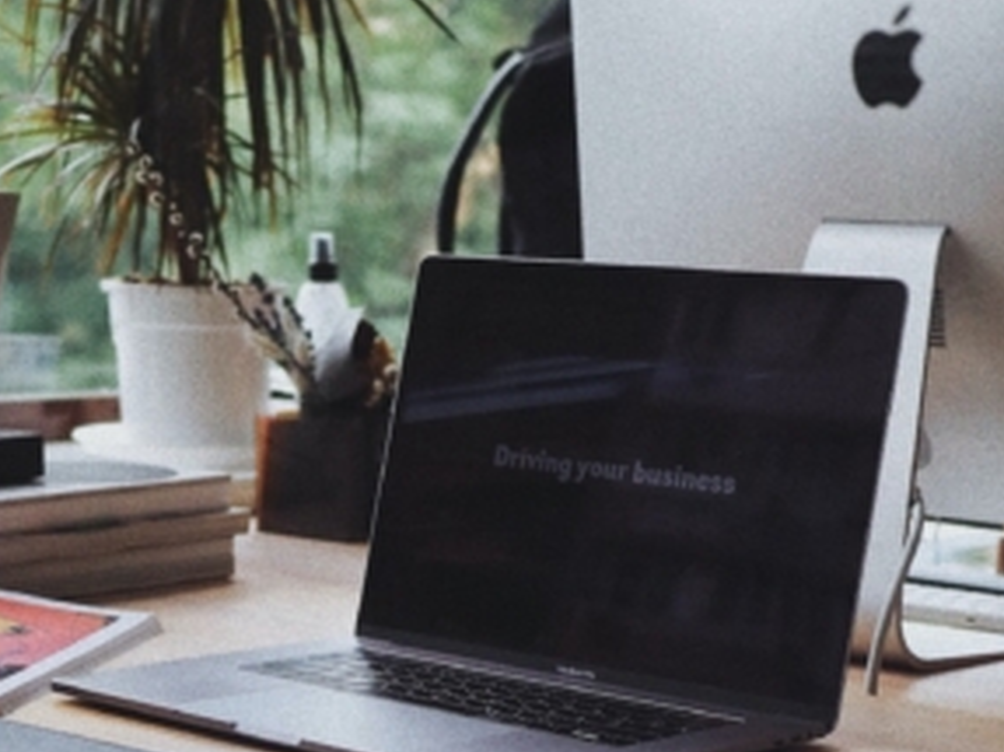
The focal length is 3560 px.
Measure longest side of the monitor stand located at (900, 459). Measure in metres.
It comes to about 0.244 m.
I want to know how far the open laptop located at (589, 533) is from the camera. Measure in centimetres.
It's 184.4 cm away.
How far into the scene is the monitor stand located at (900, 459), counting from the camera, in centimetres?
Roughly 196.1 cm from the viewpoint.
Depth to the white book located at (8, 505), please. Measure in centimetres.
It's roughly 203.4 cm from the lens.
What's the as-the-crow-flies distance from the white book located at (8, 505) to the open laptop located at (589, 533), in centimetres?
The distance is about 36.8 cm.
